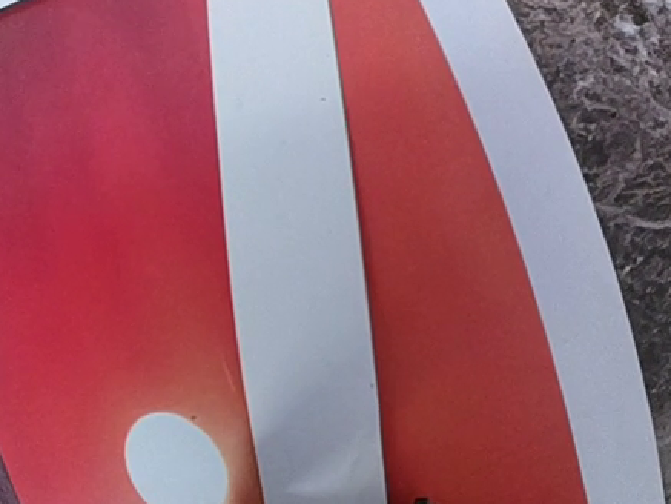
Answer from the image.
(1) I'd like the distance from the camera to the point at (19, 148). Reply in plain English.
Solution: Looks like 10.8 cm.
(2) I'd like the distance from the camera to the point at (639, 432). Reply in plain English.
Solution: Looks like 9.1 cm.
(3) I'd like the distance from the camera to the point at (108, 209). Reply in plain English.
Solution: Looks like 10.5 cm.
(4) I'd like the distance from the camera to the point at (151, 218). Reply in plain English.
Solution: Looks like 10.3 cm.
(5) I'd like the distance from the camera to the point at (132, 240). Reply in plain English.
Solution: Looks like 10.4 cm.
